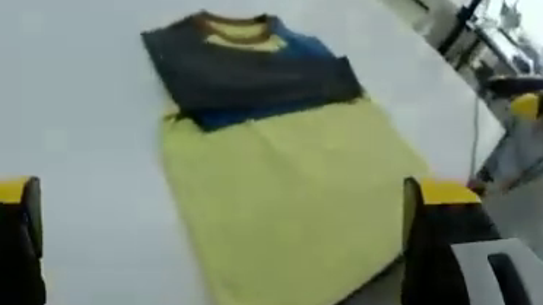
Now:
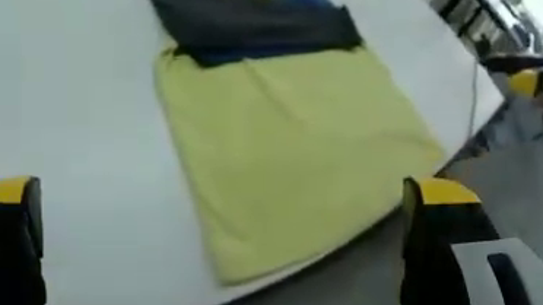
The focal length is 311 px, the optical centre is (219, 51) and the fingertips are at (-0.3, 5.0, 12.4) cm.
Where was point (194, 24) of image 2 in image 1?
[196, 86]
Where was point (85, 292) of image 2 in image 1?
out of view
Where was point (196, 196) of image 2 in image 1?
[199, 255]
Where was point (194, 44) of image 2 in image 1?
[196, 107]
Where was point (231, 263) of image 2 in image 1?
out of view
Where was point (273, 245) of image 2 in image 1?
[276, 301]
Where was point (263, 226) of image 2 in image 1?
[265, 284]
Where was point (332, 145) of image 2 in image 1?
[334, 200]
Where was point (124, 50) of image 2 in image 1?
[126, 113]
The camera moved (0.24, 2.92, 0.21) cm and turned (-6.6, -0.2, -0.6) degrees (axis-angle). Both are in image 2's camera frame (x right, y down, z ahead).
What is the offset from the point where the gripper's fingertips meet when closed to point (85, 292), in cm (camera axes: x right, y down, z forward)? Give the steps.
Match in image 1: out of view, so can't triangulate
Depth ≈ 15.2 cm
Right of the camera ≈ -9.4 cm
Down from the camera ≈ 16.9 cm
From the fingertips = (right, down, depth) − fingertips = (-9.4, 16.9, 15.2) − (-0.3, 5.0, 12.4) = (-9.1, 11.9, 2.8) cm
Is that point where the fingertips would close? no
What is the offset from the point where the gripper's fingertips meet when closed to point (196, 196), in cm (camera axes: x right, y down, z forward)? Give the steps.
Match in image 1: (199, 255)
Lens distortion: too large to triangulate
Depth ≈ 23.7 cm
Right of the camera ≈ -2.0 cm
Down from the camera ≈ 12.0 cm
From the fingertips = (right, down, depth) − fingertips = (-2.0, 12.0, 23.7) − (-0.3, 5.0, 12.4) = (-1.7, 7.0, 11.3) cm
Is that point where the fingertips would close? no
